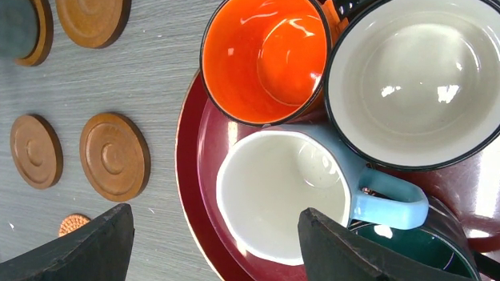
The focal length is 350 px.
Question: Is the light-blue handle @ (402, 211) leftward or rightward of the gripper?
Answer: From what I can see, right.

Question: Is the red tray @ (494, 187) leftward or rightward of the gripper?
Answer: From what I can see, right.

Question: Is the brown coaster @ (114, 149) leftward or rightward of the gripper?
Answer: From what I can see, left.

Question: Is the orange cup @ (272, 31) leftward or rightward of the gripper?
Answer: From what I can see, right.

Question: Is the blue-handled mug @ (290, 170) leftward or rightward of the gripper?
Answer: From what I can see, right.

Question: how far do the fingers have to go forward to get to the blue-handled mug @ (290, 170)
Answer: That'd be 8.8 centimetres.

